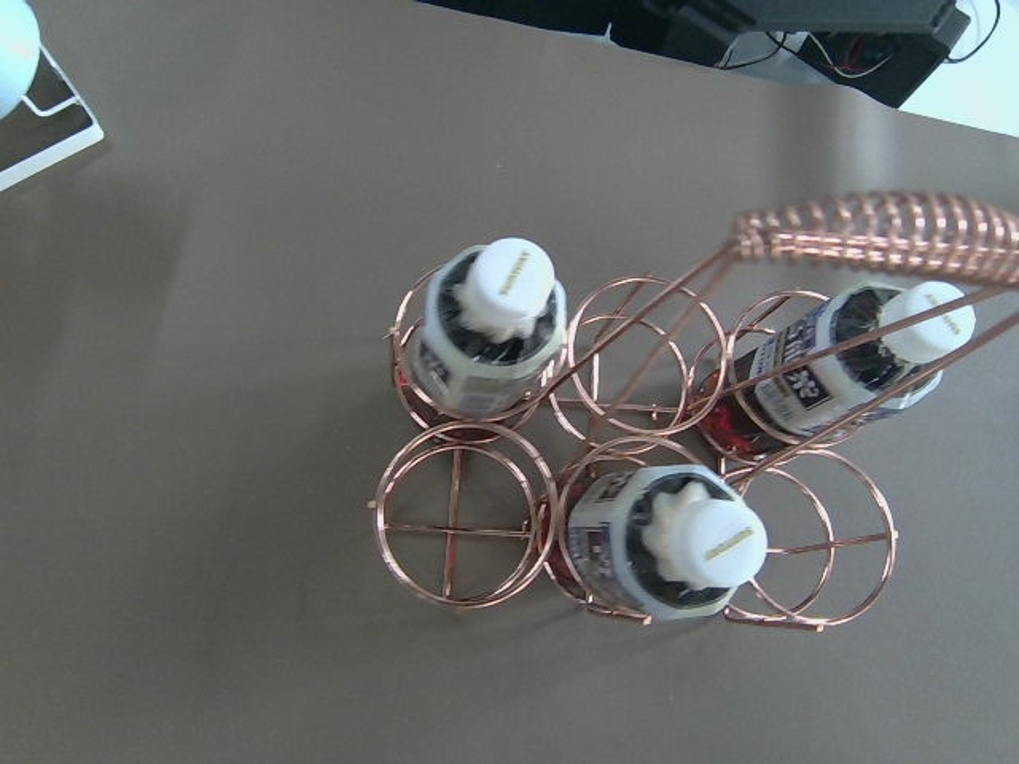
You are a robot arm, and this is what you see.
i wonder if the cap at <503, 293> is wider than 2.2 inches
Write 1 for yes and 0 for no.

0

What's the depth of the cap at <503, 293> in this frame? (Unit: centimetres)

27.7

